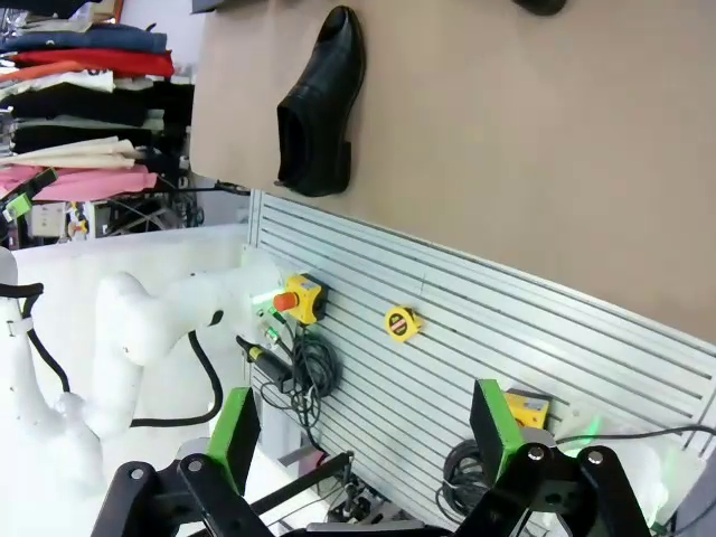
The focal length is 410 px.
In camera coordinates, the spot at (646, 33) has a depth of 10.4in.
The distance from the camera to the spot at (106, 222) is 125.1in.
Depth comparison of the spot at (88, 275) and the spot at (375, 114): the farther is the spot at (88, 275).
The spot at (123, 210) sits 124.8in from the camera.
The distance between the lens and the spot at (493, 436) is 4.4in.
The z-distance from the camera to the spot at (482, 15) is 14.8in.
